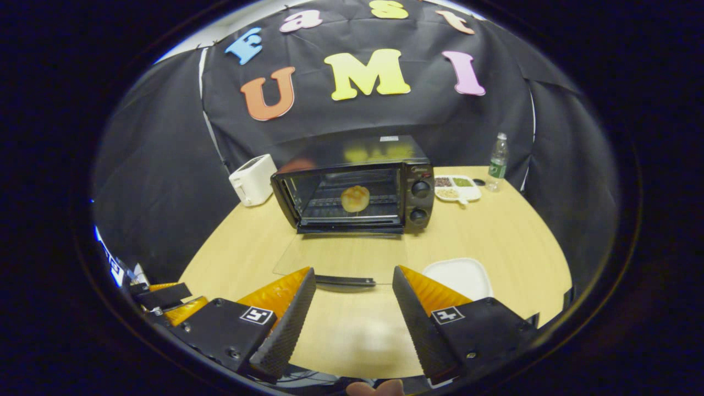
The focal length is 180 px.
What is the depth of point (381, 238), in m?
0.41
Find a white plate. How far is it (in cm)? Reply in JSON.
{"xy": [458, 273], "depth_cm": 28.0}
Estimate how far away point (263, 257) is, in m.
0.40
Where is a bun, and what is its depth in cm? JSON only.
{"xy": [355, 196], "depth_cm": 43.4}
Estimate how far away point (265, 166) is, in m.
0.64
